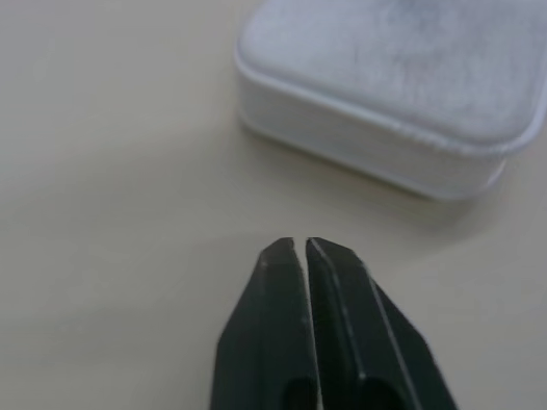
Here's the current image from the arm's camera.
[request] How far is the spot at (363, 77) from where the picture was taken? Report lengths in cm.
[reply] 10.8 cm
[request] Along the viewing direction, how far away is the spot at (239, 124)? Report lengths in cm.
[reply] 14.3 cm
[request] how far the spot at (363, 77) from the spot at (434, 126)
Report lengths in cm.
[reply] 2.2 cm
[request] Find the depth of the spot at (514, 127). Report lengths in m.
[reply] 0.100 m
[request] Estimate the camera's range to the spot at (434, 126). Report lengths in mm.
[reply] 102 mm
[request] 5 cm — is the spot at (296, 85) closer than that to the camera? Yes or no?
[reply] no
